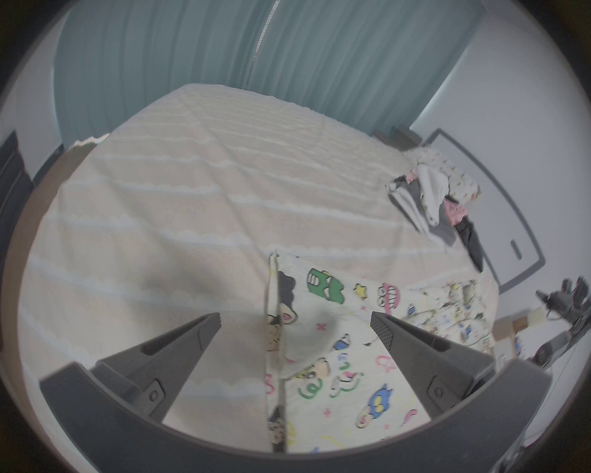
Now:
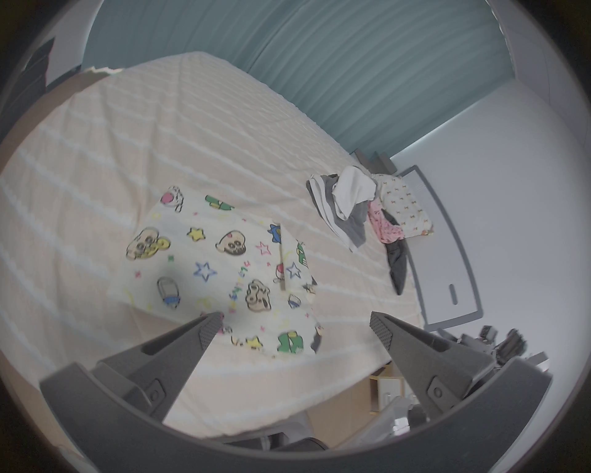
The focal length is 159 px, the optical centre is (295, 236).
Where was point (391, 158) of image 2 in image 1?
[410, 128]
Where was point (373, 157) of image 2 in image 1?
[392, 132]
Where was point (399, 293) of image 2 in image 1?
[481, 270]
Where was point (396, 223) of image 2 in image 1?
[456, 200]
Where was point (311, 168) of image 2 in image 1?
[379, 178]
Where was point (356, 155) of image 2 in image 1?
[377, 136]
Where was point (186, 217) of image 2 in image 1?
hidden
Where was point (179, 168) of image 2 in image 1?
[308, 255]
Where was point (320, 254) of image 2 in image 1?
[438, 273]
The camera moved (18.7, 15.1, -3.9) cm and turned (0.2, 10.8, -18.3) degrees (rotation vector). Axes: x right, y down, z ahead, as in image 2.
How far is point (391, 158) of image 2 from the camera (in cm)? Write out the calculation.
Same point in image 1: (410, 128)
Lens distortion: too large to triangulate
Depth ~ 161.5 cm
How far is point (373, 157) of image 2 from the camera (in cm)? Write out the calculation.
Same point in image 1: (392, 132)
Lens distortion: too large to triangulate
Depth ~ 169.3 cm
